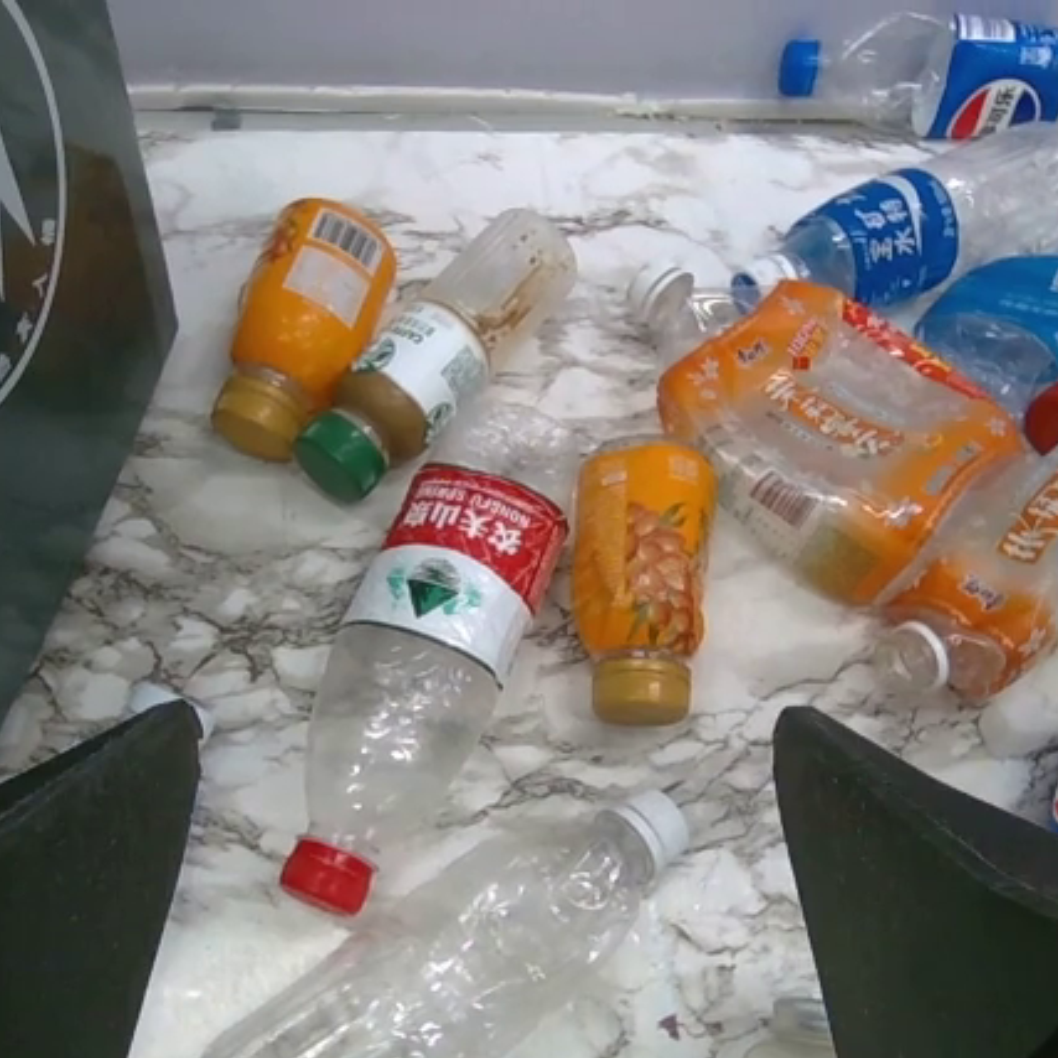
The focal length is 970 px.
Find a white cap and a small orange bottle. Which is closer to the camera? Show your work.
White cap: pixel (650, 811), depth ≈ 37.4 cm
Small orange bottle: pixel (318, 286), depth ≈ 43.8 cm
Depths: 37.4 < 43.8
Closer: white cap
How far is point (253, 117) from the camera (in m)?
0.571
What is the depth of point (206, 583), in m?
0.432
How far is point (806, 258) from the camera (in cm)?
49.8
